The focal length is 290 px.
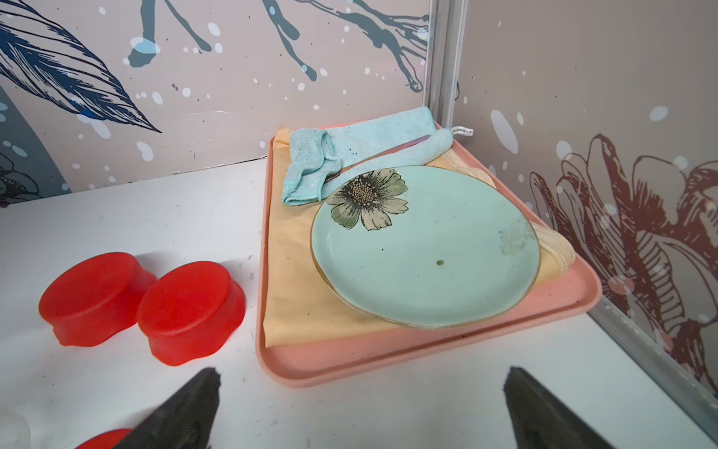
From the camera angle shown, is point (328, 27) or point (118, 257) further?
point (328, 27)

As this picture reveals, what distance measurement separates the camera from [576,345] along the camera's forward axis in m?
0.21

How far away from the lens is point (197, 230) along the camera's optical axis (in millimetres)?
319

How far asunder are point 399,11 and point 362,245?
0.34m

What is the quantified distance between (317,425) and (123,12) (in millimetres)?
464

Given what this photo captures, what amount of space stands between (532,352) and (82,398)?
12.04 inches

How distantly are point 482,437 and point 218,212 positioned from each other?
0.32 meters

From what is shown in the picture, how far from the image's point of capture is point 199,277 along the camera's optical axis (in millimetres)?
229

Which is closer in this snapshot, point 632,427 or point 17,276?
point 632,427

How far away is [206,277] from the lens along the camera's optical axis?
0.755ft

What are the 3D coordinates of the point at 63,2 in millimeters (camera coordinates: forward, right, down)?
(323, -337, -235)

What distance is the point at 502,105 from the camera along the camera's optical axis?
1.187ft

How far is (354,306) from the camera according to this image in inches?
8.11

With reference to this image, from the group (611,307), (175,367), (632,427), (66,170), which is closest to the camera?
(632,427)

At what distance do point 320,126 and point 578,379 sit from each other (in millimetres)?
430

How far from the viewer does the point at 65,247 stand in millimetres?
308

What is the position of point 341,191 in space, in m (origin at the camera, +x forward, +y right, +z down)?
(0.312, -0.019, -0.034)

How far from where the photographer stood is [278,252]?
26.4 centimetres

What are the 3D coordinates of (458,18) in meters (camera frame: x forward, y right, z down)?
(0.397, 0.138, -0.268)

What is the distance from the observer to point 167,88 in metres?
0.39

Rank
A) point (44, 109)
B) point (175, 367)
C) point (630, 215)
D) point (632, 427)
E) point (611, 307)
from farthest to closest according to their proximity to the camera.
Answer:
point (44, 109) → point (611, 307) → point (630, 215) → point (175, 367) → point (632, 427)

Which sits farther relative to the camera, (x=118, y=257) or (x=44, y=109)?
(x=44, y=109)

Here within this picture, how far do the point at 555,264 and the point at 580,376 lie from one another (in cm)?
7.6
